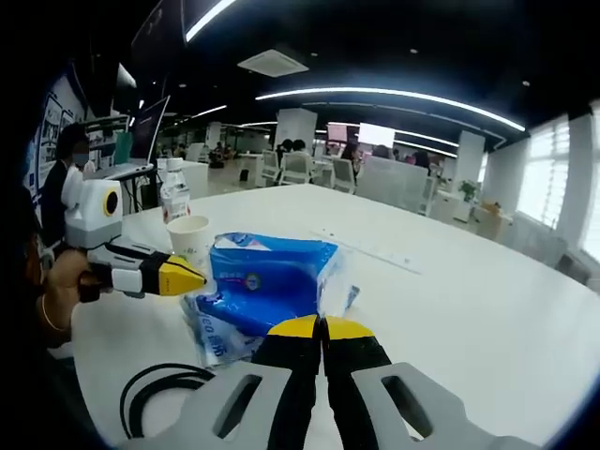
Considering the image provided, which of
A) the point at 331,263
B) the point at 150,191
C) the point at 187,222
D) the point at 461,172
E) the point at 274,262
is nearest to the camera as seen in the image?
the point at 331,263

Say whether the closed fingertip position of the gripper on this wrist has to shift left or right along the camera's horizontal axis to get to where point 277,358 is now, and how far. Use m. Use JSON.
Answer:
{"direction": "left", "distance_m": 0.027}

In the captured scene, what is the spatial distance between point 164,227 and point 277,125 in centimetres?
511.6

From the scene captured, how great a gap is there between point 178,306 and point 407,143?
217.49 inches

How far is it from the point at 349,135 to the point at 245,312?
3804 mm

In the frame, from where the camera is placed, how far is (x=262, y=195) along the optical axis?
0.80 metres

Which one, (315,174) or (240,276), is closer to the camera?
(240,276)

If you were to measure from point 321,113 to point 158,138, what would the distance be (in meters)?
4.54

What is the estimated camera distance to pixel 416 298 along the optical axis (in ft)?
0.98

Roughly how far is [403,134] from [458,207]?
9.503 ft

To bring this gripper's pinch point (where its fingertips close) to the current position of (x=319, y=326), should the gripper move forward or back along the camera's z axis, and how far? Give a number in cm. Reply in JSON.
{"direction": "back", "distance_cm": 2.5}

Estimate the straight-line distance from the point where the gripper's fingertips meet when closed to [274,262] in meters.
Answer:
0.06

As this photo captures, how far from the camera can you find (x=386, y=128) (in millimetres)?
3009

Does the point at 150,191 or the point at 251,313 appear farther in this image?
the point at 150,191

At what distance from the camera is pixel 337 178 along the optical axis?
2.72 metres

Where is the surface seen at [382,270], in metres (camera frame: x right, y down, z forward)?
(0.125, 0.083, 0.377)

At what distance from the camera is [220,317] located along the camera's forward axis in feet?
0.46

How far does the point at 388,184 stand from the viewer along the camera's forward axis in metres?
1.29

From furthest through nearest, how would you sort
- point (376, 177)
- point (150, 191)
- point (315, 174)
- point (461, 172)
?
point (461, 172), point (315, 174), point (376, 177), point (150, 191)

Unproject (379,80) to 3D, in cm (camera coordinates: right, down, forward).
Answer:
(116.0, -287.3, 292.5)

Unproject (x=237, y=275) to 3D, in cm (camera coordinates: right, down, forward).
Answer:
(-7.5, 4.3, 16.9)

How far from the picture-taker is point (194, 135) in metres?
4.13

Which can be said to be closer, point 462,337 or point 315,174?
point 462,337

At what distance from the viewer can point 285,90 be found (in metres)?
3.89

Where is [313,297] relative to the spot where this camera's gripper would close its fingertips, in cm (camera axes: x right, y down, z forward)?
(-1.5, -0.9, 0.1)

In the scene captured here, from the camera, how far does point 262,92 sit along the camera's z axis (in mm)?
4097

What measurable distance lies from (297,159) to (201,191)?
164.6cm
